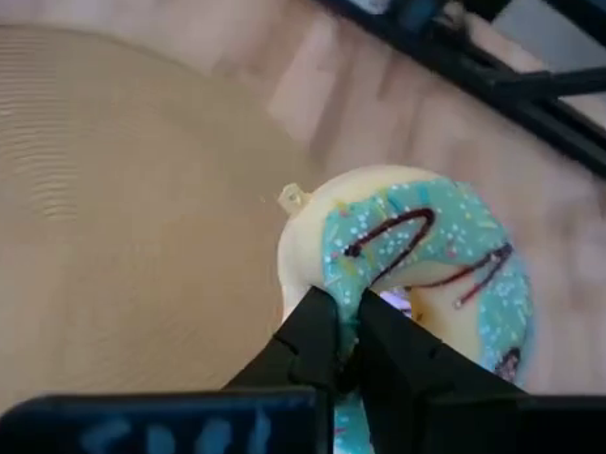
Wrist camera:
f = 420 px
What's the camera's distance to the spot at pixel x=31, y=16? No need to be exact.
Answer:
31 cm
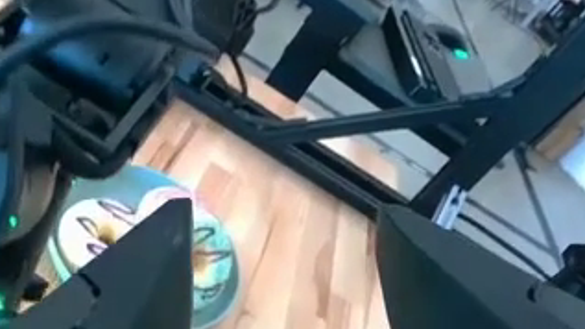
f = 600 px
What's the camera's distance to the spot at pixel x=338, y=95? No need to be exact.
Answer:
104 cm
